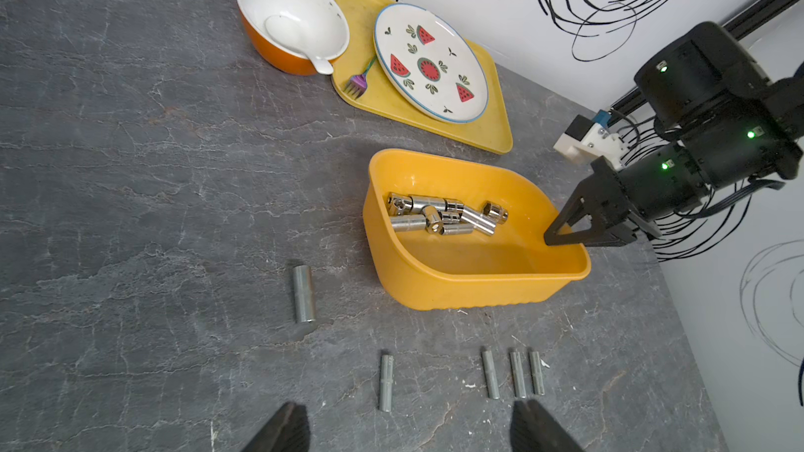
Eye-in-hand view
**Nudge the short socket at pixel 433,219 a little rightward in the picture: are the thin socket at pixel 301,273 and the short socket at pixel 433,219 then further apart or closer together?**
Further apart.

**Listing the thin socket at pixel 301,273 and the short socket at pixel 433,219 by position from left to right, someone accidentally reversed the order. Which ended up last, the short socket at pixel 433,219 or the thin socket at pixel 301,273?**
The thin socket.

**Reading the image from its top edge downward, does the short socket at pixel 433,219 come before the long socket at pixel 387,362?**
Yes.

